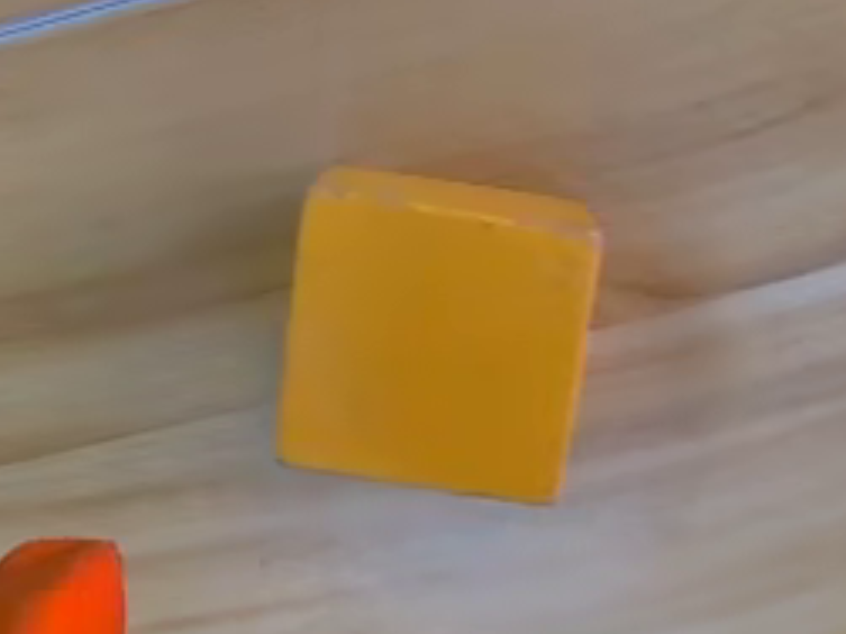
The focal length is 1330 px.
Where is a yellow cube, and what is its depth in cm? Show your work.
Location: (439, 295)
Opposite edges: (292, 312), (582, 356)
Span in pixels = √((582 - 292)² + (356 - 312)²) = 293 px
Real span ≈ 3.9 cm
Distance from the camera = focal length × real span / span in pixels = 1330 × 3.9 / 293 = 17.7 cm
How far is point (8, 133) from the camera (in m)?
0.207
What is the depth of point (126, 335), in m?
0.218
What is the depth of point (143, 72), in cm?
20.4
